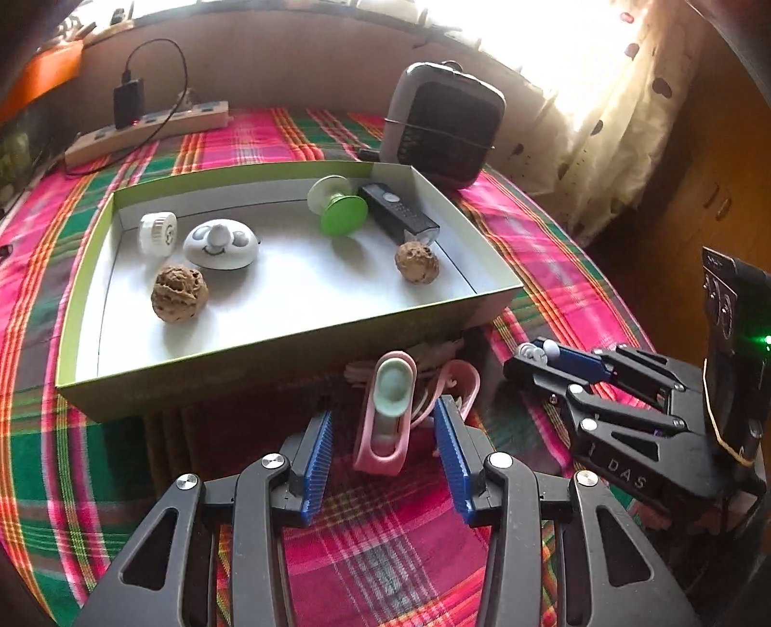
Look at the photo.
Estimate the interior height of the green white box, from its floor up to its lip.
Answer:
36 mm
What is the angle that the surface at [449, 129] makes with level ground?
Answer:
81°
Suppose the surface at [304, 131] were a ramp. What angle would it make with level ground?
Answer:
0°
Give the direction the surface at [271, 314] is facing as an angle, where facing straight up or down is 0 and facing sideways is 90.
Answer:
2°
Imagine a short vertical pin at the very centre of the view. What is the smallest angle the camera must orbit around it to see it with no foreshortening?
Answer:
47°
